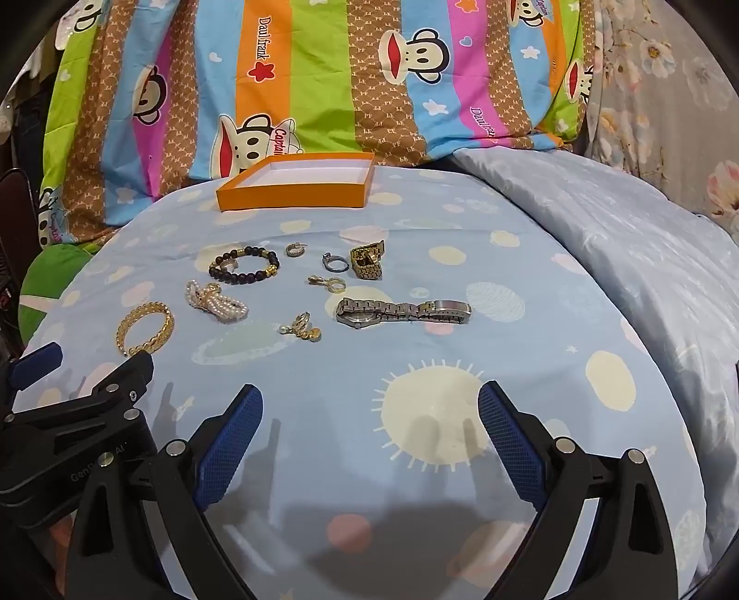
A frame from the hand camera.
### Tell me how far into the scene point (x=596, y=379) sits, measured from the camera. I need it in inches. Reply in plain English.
The z-distance from the camera to point (x=596, y=379) is 5.9 inches.

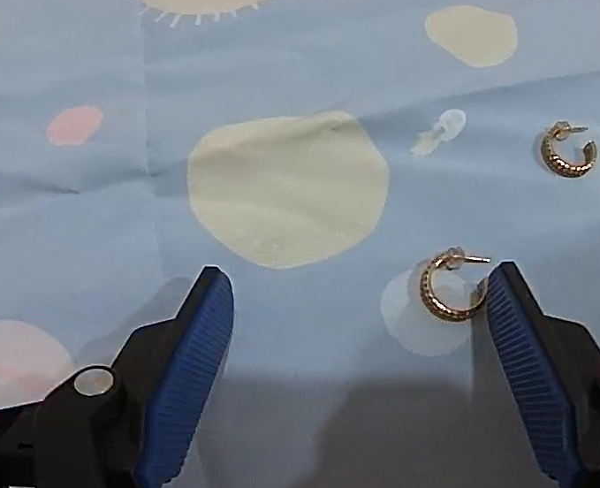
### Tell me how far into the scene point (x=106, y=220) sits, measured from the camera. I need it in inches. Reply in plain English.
The z-distance from the camera to point (x=106, y=220) is 5.5 inches.

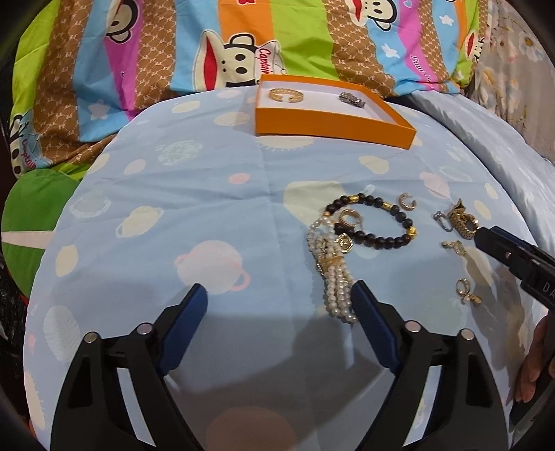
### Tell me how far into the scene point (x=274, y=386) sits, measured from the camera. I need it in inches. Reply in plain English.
The z-distance from the camera to point (x=274, y=386) is 3.4 inches.

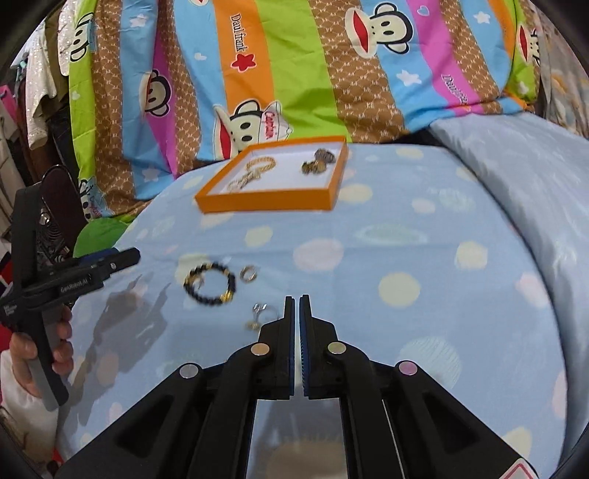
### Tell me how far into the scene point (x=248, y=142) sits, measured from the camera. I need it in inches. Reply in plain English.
The z-distance from the camera to point (x=248, y=142) is 20.2 inches.

